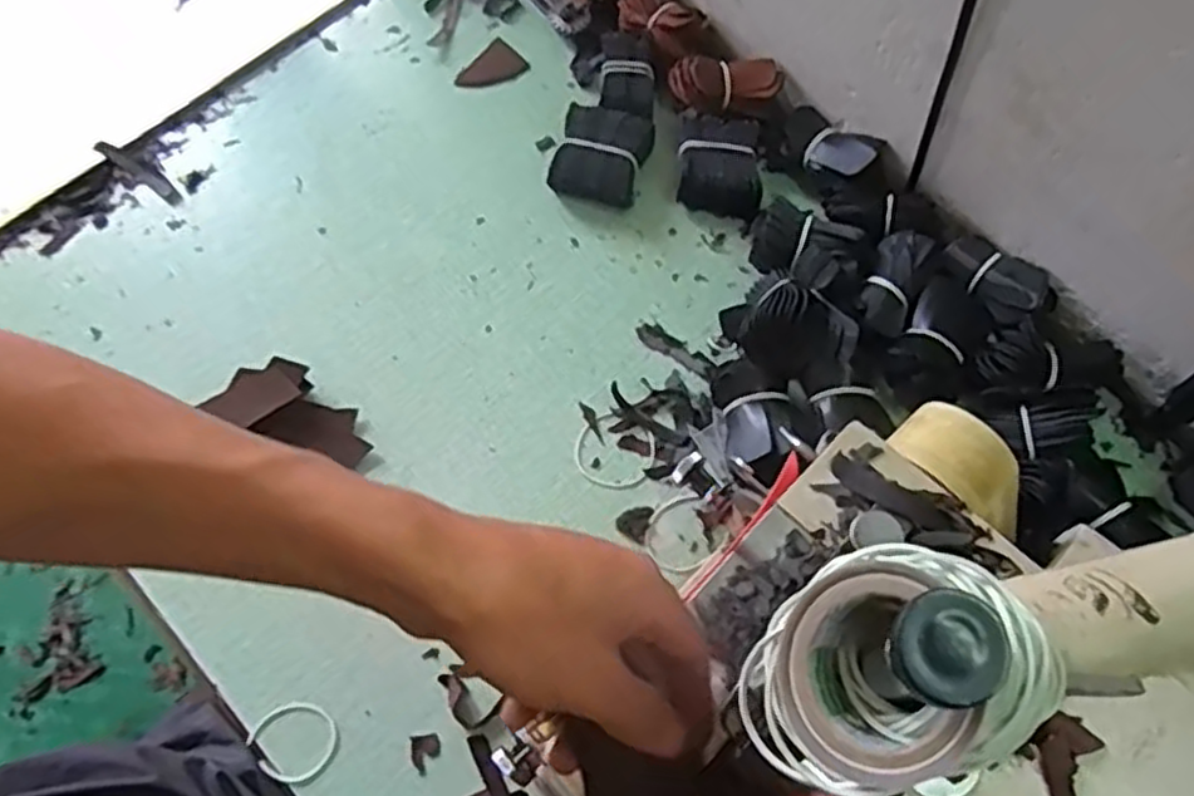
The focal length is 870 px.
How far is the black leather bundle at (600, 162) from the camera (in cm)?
61.1
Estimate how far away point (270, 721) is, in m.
0.499
